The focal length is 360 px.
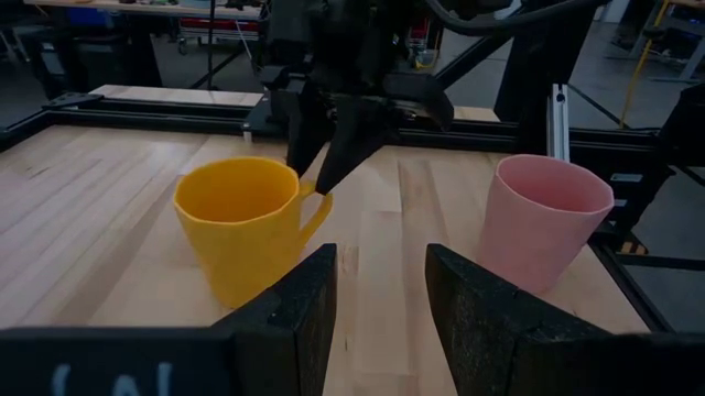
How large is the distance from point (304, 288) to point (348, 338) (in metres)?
0.216

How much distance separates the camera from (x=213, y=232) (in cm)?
23.4

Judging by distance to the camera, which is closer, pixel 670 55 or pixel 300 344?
pixel 300 344

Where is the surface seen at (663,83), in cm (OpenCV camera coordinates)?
(312.4, -120.1, 356.8)

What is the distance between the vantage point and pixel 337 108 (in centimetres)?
27.7

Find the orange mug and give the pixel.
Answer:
(243, 220)

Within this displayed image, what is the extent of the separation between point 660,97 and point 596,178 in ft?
13.193

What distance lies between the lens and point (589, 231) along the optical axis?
0.894 ft

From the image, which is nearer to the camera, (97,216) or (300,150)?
(300,150)

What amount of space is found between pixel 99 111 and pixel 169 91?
5.85 inches

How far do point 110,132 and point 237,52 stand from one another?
3.362 m

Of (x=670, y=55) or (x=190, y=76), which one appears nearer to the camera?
(x=190, y=76)

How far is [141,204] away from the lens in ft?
1.293

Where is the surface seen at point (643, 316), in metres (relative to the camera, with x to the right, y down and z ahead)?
(0.247, 0.098, 0.301)

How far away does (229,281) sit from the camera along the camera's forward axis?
0.873 feet

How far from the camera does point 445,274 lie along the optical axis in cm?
8.9

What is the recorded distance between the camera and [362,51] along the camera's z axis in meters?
0.268

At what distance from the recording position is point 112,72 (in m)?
2.310

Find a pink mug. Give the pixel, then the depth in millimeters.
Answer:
[546,220], 263 millimeters
